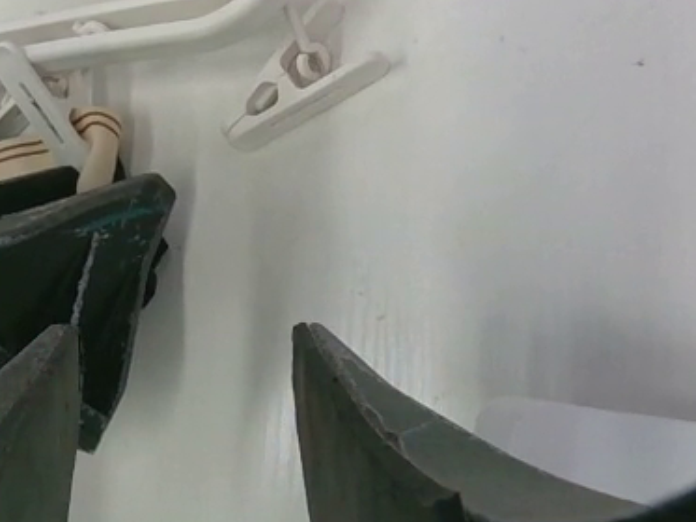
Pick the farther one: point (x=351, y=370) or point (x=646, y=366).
Point (x=646, y=366).
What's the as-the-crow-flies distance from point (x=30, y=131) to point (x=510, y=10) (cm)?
17.9 centimeters.
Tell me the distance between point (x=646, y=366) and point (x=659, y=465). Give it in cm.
2.6 centimeters.
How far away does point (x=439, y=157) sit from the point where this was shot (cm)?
24.1 centimeters.
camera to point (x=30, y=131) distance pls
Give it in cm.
29.8 centimeters.
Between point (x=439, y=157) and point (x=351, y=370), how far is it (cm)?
13.2 centimeters.
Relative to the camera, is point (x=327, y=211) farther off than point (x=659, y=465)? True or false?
True.
